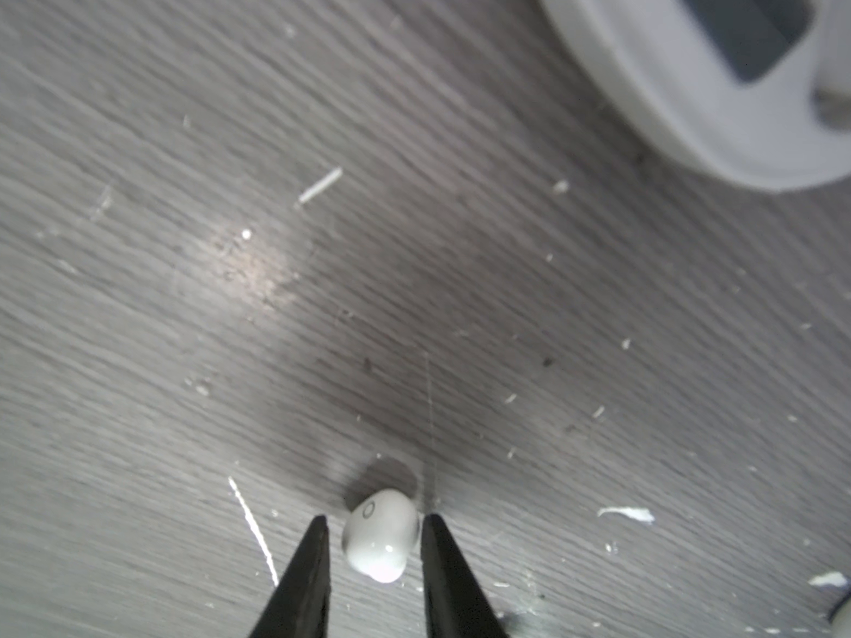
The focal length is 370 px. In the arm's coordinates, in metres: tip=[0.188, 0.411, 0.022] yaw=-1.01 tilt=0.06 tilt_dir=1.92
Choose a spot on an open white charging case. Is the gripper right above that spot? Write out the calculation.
Open white charging case: at (716, 102)
Spot straight below the gripper: (374, 534)
Offset right in the picture ~ 0.042 m
Offset up in the picture ~ 0.090 m
Picture right, in the arm's axes = (cos(yaw), sin(yaw)) = (cos(-1.01), sin(-1.01)) = (0.532, -0.847)
Picture up, in the arm's axes = (-sin(yaw), cos(yaw)) = (0.847, 0.532)
Move = offset right * picture right + offset up * picture up = 0.042 * (0.532, -0.847) + 0.090 * (0.847, 0.532) = (0.099, 0.012) m
Goal = tip + move = (0.188, 0.411) + (0.099, 0.012) = (0.287, 0.423) m
Distance to move = sqrt(0.099**2 + 0.012**2) = 0.100 m
Lined up (within 0.02 m)? 0.100 >= 0.02, so no
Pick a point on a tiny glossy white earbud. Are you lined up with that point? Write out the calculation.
Tiny glossy white earbud: at (380, 535)
Spot straight below the gripper: (374, 534)
Offset right in the picture ~ 0.002 m
Offset up in the picture ~ 0.003 m
Picture right, in the arm's axes = (cos(yaw), sin(yaw)) = (cos(-1.01), sin(-1.01)) = (0.532, -0.847)
Picture up, in the arm's axes = (-sin(yaw), cos(yaw)) = (0.847, 0.532)
Move = offset right * picture right + offset up * picture up = 0.002 * (0.532, -0.847) + 0.003 * (0.847, 0.532) = (0.004, 0.000) m
Goal = tip + move = (0.188, 0.411) + (0.004, 0.000) = (0.192, 0.411) m
Distance to move = sqrt(0.004**2 + 0.000**2) = 0.004 m
Lined up (within 0.02 m)? 0.004 < 0.02, so yes
